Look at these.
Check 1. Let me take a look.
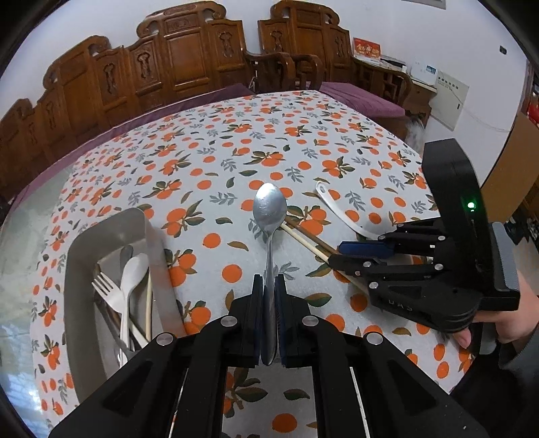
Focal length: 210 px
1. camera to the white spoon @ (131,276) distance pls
~18 centimeters
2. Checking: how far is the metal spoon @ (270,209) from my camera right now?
~19 centimeters
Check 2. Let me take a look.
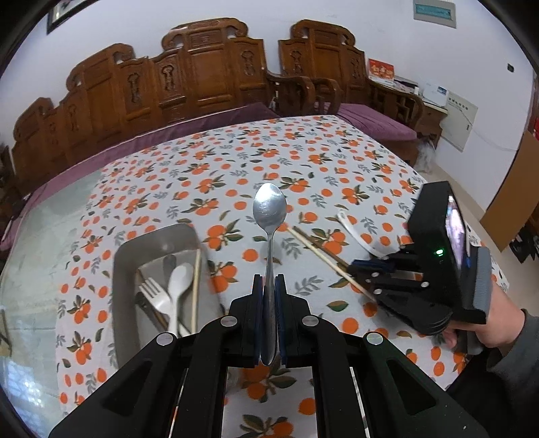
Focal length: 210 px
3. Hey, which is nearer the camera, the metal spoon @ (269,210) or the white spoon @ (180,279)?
the metal spoon
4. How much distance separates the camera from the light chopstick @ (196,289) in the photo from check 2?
~24 centimeters
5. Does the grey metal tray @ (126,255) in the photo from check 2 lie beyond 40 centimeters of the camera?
no
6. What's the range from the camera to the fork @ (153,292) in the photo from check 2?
~22 centimeters
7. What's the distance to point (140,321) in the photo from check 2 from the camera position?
~21 centimeters
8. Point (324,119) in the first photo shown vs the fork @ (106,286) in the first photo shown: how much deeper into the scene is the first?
~27 centimeters
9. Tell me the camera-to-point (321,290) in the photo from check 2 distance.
~24 centimeters
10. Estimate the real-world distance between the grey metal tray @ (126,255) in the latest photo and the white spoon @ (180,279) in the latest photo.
~9 centimeters
